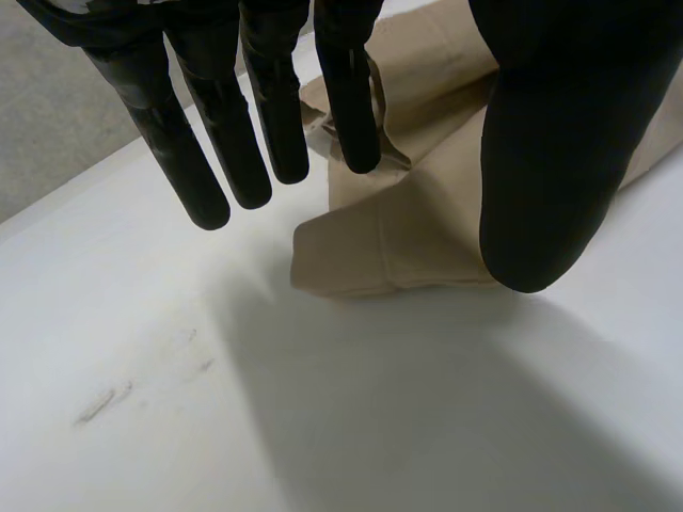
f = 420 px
### how far away is the spot at <651, 315> from the spot at <271, 351>
1: 10 inches 2: 5 inches
1

### Say how far the spot at <287, 357> is from the spot at <4, 206>.
1: 44 inches 2: 22 inches
2

### Identify whichever of the spot at <4, 206> and the spot at <51, 467> lies farther from the camera.
1: the spot at <4, 206> 2: the spot at <51, 467>
1

